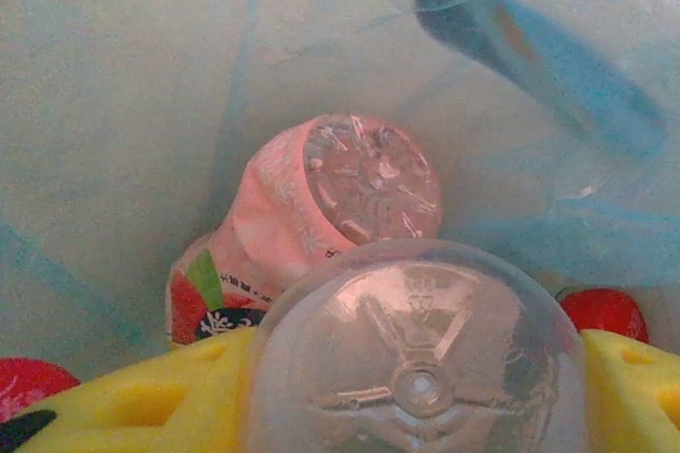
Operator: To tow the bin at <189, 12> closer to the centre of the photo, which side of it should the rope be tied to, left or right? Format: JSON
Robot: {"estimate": "right"}
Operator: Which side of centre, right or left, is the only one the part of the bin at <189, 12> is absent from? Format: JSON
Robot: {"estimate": "right"}
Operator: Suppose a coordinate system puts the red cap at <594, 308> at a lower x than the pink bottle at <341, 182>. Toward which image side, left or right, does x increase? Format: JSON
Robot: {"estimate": "left"}
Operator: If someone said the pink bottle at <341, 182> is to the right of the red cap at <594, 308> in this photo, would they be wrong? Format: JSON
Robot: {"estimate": "yes"}
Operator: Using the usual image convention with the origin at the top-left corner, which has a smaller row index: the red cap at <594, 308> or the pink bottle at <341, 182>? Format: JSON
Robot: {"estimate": "the pink bottle"}
